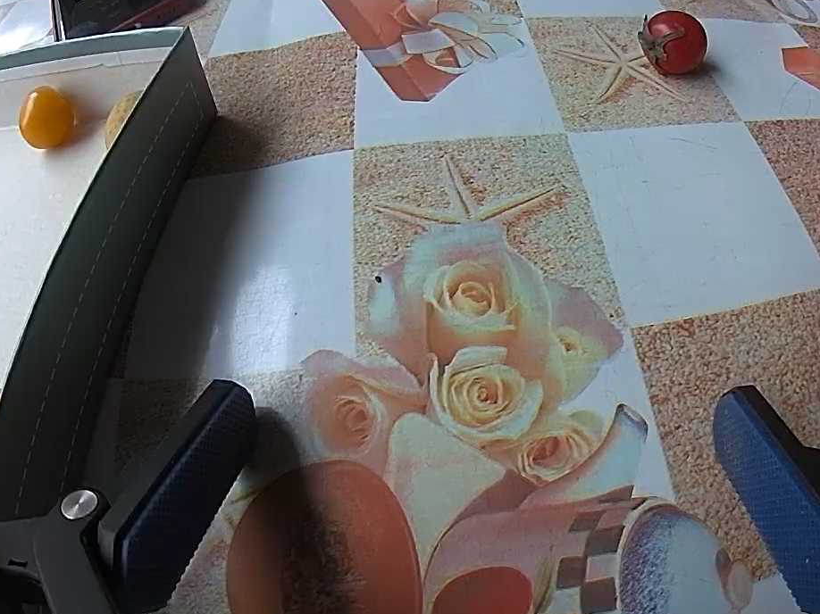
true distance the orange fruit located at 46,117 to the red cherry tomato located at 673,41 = 8.8 inches
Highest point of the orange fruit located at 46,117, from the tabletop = 0.9 inches
